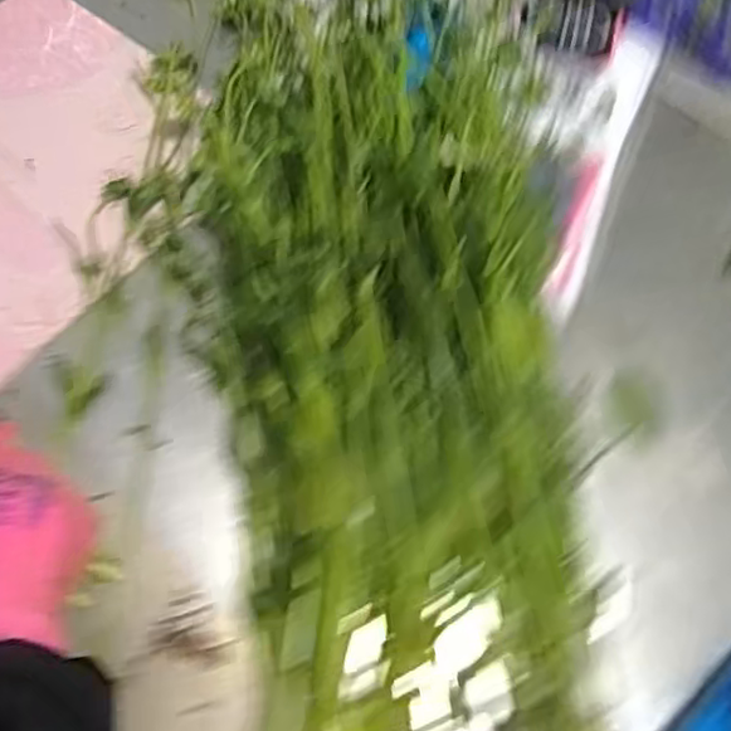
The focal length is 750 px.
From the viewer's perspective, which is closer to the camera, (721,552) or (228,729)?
(228,729)

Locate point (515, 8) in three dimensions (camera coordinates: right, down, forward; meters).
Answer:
(0.164, -0.393, 0.806)

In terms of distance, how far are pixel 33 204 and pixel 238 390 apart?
0.885ft

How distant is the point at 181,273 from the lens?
0.656 metres

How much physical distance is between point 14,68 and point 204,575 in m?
0.544

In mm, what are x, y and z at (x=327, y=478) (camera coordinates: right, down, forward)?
(-31, 76, 563)

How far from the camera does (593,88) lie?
82.4cm

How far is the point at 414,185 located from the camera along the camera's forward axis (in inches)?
24.82

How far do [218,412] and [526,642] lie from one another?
0.887 ft

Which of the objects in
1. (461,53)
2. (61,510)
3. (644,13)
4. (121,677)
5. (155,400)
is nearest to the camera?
(61,510)

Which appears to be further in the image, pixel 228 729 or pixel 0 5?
pixel 0 5

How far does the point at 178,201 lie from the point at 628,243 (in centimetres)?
42.8

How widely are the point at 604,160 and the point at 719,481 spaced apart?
0.300 m

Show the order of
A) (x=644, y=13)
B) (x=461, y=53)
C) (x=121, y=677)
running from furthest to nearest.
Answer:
(x=644, y=13) > (x=461, y=53) > (x=121, y=677)

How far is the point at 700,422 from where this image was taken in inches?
27.75

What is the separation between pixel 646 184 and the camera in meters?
0.761

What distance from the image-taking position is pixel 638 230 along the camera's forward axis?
754 mm

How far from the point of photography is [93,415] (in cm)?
59.6

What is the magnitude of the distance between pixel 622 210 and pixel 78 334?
519mm

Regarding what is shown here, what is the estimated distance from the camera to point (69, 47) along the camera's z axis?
739 mm

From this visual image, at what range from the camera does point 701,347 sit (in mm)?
731

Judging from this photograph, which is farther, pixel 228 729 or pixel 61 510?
pixel 228 729

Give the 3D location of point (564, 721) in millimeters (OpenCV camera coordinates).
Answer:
(121, 221, 570)
